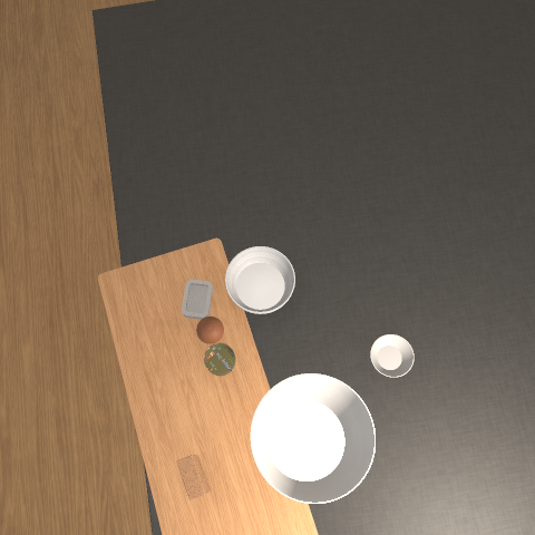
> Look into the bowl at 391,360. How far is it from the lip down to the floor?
1 inch
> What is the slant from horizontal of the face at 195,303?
0 degrees
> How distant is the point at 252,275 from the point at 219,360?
8 inches
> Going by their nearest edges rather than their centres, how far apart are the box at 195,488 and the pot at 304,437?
4 inches
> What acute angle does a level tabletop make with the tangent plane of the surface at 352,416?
81 degrees
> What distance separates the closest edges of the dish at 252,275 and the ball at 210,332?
2 inches
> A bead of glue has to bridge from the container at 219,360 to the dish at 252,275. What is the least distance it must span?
3 inches
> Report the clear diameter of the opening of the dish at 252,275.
5 inches
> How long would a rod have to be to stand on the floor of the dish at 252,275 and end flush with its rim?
2 inches
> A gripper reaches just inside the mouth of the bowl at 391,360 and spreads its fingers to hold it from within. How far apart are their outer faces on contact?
3 inches
